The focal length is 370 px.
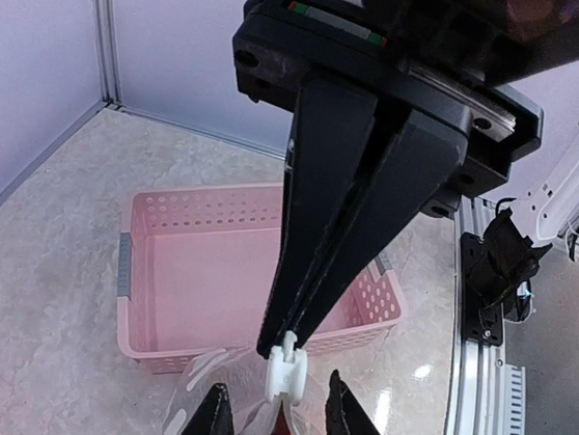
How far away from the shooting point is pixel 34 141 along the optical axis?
1.769 ft

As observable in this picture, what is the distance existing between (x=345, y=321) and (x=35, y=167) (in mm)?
556

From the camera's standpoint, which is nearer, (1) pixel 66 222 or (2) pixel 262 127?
(1) pixel 66 222

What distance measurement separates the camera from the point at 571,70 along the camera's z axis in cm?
44.3

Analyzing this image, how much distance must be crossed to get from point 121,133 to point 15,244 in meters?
0.285

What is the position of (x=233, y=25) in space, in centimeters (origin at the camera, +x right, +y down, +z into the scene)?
(-9.1, -32.3, 55.4)

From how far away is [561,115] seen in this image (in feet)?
1.647

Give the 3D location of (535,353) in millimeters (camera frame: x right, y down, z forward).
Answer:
(377, 206, 446)

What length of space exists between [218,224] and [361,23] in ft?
1.383

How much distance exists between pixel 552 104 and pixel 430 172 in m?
0.608

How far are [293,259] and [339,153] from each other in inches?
1.12

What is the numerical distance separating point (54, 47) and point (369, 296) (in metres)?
0.646

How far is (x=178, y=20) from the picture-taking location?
56.7 cm

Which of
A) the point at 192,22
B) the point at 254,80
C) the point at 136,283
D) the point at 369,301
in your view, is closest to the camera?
the point at 254,80

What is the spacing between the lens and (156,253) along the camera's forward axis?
0.459 m

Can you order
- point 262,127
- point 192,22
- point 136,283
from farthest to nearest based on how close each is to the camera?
1. point 262,127
2. point 192,22
3. point 136,283

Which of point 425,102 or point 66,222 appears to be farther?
point 66,222

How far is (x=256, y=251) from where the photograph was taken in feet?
1.608

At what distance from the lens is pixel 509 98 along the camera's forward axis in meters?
0.092

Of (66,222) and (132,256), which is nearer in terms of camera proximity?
(132,256)

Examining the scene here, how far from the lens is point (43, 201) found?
47.9 cm

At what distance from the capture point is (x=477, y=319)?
46.2cm

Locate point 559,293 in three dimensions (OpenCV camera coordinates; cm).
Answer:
(49.0, 13.7, 53.0)
